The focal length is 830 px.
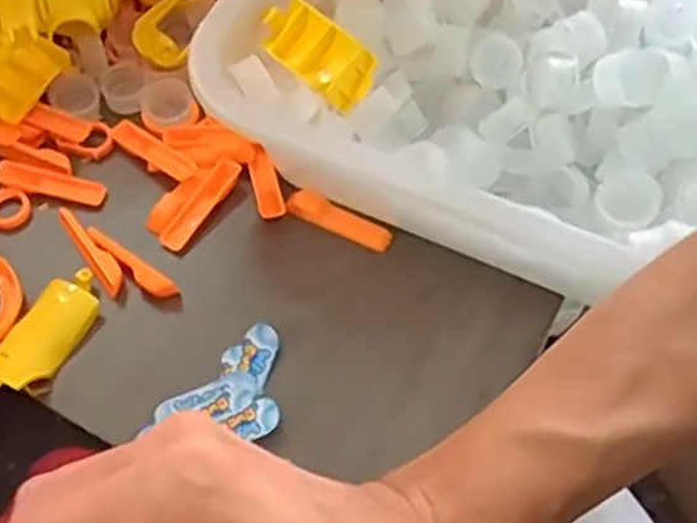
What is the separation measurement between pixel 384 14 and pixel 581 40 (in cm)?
10.5

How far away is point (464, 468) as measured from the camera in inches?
9.65

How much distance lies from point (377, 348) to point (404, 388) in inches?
0.95

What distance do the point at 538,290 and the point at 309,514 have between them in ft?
0.855

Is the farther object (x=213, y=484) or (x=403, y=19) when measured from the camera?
(x=403, y=19)

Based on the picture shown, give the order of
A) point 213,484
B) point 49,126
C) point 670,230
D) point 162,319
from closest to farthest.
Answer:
point 213,484 → point 670,230 → point 162,319 → point 49,126

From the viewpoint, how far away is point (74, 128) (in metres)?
0.477

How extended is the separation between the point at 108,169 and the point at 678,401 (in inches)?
13.53

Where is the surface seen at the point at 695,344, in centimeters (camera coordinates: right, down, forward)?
(10.2, 2.4, 25.3)

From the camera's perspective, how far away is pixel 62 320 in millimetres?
415

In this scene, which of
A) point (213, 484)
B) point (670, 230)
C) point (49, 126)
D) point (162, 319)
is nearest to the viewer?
point (213, 484)

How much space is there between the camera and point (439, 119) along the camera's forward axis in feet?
1.513

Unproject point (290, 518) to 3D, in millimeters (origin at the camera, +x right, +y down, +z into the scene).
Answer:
(-15, 63, 204)

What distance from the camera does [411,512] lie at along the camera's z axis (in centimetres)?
23.6

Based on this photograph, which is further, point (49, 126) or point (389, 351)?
point (49, 126)

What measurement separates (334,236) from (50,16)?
222 mm

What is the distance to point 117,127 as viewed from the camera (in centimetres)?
48.3

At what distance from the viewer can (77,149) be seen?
0.477 m

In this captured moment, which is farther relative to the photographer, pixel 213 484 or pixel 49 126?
pixel 49 126

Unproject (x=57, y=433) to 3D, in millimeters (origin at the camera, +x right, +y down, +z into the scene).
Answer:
(-140, 83, 388)

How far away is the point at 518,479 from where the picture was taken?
238 mm

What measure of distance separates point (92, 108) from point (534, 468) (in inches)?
14.24

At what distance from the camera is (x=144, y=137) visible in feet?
1.569
